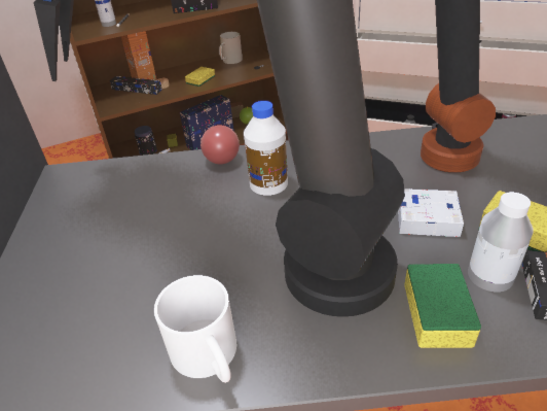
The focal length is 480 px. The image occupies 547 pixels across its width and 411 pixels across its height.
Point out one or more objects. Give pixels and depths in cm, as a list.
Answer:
- ball (220,144): 80.4 cm
- bottle (501,244): 55.1 cm

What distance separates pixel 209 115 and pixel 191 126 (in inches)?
3.59

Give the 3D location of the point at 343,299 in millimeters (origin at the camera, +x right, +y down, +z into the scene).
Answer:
(82, 109, 561)

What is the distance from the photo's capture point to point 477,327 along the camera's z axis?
516 mm

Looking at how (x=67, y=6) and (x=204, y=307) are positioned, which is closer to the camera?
(x=204, y=307)

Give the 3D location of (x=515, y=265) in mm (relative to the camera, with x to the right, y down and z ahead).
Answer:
(284, 70, 570)

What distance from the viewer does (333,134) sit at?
467 millimetres

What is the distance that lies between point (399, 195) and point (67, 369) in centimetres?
43.2

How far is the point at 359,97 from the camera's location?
46.6cm

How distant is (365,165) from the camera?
503 mm

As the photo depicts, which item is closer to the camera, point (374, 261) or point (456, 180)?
point (374, 261)

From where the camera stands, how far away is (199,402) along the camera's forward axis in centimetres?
50.8

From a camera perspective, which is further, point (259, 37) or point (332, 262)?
point (259, 37)

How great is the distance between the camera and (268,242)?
2.263ft

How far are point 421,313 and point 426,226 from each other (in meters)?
0.171

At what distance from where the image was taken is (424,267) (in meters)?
0.586

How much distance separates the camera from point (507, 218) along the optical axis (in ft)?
1.781

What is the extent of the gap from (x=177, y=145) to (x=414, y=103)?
1.108 meters
